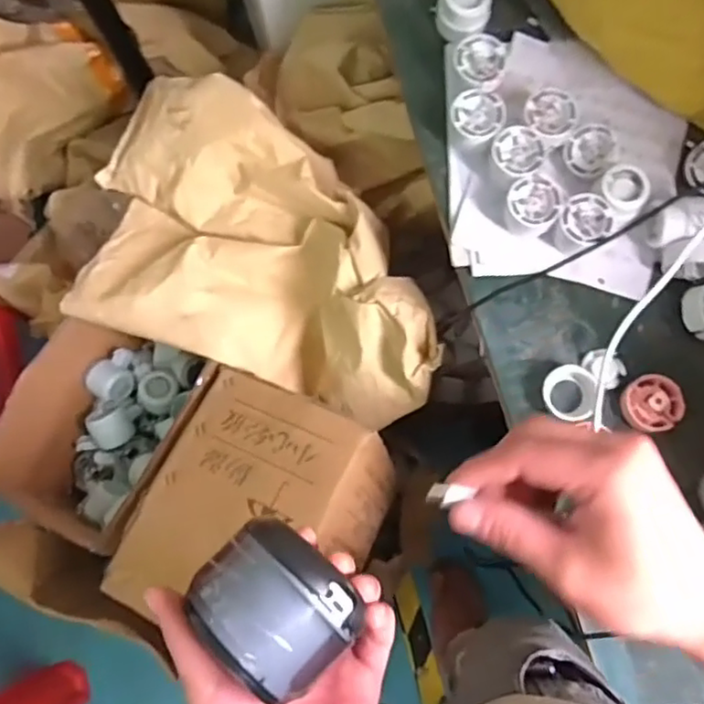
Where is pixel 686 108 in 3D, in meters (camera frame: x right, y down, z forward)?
(0.361, -0.263, 0.670)

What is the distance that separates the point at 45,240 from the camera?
130.5 cm

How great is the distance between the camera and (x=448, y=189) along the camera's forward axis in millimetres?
687

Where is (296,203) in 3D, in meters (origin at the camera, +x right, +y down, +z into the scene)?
(-0.072, -0.197, 0.857)

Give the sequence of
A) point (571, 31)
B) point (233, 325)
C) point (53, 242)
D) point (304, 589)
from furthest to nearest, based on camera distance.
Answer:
point (53, 242) → point (233, 325) → point (571, 31) → point (304, 589)

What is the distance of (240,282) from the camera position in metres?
0.89

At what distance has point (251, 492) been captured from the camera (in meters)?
0.76

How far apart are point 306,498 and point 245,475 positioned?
3.11 inches

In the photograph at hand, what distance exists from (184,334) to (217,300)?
0.06m

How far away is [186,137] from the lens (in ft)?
2.87

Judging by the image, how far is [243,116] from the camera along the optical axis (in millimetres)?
851

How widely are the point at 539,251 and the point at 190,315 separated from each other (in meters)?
0.46

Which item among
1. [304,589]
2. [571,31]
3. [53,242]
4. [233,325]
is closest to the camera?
[304,589]

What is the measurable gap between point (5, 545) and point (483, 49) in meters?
0.90

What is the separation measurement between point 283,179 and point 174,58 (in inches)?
24.70

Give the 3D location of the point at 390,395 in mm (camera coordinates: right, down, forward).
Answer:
(50, 55, 810)

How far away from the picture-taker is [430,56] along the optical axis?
0.71 metres

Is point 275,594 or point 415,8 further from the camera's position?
point 415,8

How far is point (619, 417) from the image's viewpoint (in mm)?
623

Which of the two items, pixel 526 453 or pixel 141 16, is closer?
pixel 526 453

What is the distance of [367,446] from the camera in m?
0.77

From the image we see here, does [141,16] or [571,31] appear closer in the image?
[571,31]

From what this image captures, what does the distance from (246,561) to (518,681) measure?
293mm
